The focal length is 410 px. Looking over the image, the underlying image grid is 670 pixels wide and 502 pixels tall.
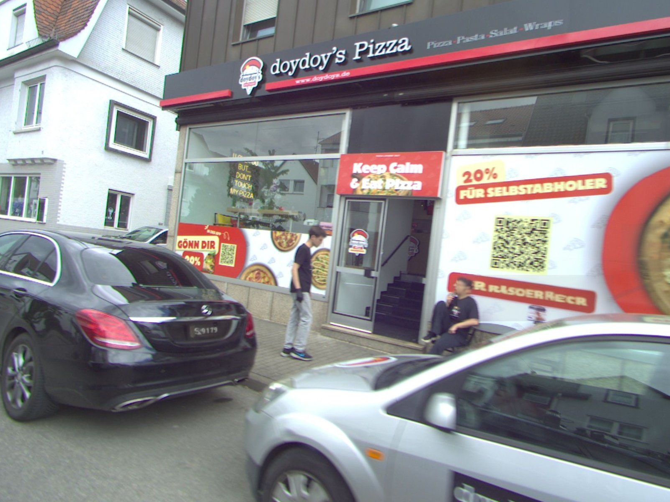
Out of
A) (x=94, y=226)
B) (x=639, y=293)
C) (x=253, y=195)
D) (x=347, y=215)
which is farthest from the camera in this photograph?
(x=94, y=226)

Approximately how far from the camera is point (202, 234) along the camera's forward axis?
8975mm

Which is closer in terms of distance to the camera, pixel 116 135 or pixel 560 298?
pixel 560 298

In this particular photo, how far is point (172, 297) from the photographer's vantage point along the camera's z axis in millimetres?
3448

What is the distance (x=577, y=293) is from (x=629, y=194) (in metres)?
1.26

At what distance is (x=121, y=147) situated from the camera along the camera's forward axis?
567 inches

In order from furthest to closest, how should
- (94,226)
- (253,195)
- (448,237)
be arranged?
(94,226) > (253,195) > (448,237)

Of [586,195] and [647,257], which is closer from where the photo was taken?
[647,257]

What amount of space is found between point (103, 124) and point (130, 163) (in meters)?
1.40

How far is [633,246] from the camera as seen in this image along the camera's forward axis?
15.6ft

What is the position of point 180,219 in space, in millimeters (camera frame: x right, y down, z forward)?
(-3475, -671, 9483)

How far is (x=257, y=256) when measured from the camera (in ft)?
26.5

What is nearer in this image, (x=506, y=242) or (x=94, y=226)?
(x=506, y=242)

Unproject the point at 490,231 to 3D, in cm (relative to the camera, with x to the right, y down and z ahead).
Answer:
(217, -26, 571)

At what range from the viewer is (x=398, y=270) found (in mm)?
9137

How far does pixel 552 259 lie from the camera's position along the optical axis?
5259 millimetres

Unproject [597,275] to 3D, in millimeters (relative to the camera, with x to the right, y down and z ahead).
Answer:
(3232, 285, 4966)

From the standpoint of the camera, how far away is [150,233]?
15.6 meters

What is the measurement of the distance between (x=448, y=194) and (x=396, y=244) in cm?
296

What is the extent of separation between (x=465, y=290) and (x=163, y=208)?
44.2 feet

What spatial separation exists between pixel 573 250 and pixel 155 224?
14.4 m

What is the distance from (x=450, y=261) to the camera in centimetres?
597

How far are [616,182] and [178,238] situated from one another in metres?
8.25
